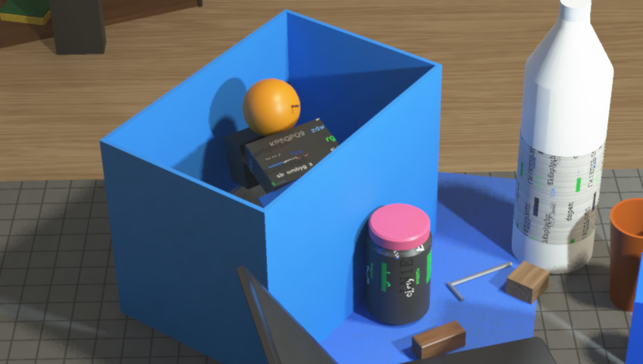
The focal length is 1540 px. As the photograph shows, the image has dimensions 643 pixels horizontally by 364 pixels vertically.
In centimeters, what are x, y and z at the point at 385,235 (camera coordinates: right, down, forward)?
(6.3, 5.3, 152.2)

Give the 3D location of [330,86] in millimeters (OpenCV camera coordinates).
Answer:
(10, -105, 1684)

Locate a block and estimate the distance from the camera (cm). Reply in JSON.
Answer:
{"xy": [438, 340], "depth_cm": 153.5}

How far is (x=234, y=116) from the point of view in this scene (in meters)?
1.652

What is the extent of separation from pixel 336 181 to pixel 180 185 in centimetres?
15.1

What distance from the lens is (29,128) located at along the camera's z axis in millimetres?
3148

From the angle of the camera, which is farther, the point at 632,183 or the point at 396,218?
the point at 632,183

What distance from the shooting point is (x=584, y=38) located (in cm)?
150.3

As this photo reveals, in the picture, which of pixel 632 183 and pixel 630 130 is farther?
pixel 630 130

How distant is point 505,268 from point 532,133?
0.172 meters

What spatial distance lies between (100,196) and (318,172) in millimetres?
420

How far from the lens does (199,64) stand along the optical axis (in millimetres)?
3332

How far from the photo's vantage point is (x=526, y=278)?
1.609m

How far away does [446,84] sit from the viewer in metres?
3.255

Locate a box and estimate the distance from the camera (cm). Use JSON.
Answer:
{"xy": [289, 154], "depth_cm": 155.3}

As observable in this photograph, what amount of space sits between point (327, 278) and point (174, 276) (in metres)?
0.151

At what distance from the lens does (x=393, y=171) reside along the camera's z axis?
5.150ft

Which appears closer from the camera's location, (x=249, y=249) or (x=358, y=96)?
(x=249, y=249)

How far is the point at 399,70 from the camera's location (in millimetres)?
1611
